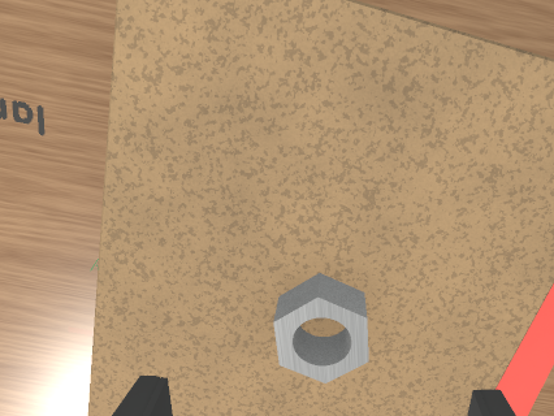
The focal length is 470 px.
I'd like to know how much farther the surface at <553, 386> is than the box @ <347, 189> from where the camera is. I need it in inches.

2.6 inches

What depth would a depth sensor at the camera report for the nut @ <315, 349>, in inches?

6.8 inches

What distance is the surface at <320, 86> from the camera at, in inches?

5.8 inches

What is the distance between the camera and the surface at <440, 324>, in inches?

6.8 inches

How far away does the surface at <220, 381> sit from the point where this was shot, in inches?

7.6 inches

Straight-line distance, the nut @ <315, 349> to the surface at <420, 141>, in inches?

3.3 inches

Depth to the surface at <56, 293>, please. I need it in inches.

9.2 inches

